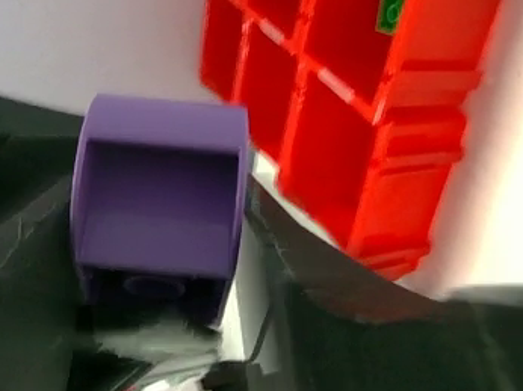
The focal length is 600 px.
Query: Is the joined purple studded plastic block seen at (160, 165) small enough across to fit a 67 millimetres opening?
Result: Yep.
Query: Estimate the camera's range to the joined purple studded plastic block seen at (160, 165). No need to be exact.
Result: 12 centimetres.
